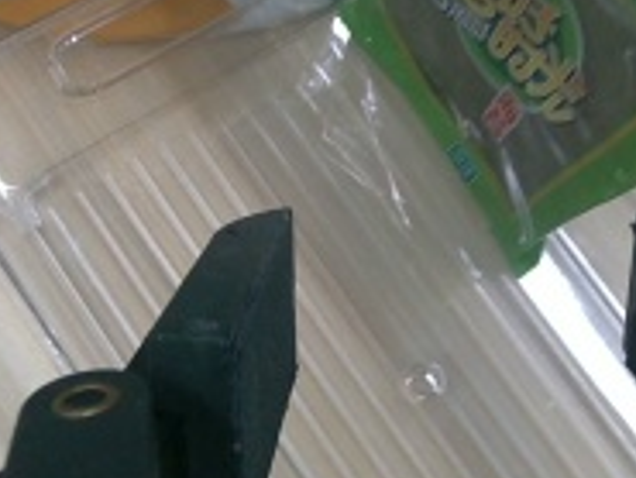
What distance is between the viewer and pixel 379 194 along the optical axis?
26.3 cm

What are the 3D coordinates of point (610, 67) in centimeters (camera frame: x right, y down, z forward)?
(6.6, -3.9, 16.1)

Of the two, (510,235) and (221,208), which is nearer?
(510,235)

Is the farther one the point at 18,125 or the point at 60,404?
the point at 18,125

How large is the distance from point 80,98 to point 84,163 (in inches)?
0.93

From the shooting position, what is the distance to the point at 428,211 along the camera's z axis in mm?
263

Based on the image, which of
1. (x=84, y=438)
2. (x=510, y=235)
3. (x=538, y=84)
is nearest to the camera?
(x=84, y=438)

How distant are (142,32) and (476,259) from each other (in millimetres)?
139

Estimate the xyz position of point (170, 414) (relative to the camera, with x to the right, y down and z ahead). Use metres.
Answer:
(-0.014, 0.017, 0.074)

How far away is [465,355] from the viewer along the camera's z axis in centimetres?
25.2

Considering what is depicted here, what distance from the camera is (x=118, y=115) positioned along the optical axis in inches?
10.38

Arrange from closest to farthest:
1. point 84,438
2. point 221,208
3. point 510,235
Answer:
1. point 84,438
2. point 510,235
3. point 221,208

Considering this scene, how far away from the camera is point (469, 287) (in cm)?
25.8

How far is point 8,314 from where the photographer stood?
24.7 cm

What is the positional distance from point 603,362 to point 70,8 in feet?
0.688

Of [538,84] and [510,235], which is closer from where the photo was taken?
[538,84]

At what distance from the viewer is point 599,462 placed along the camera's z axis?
24.6 cm

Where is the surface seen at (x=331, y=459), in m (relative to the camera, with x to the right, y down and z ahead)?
(0.005, 0.070, 0.242)

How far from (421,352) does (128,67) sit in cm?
14.2

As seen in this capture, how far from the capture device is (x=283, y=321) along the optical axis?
0.093 meters

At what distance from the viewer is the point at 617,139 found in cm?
17.1

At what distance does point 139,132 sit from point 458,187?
0.113 meters

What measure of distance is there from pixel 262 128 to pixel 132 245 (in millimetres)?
60
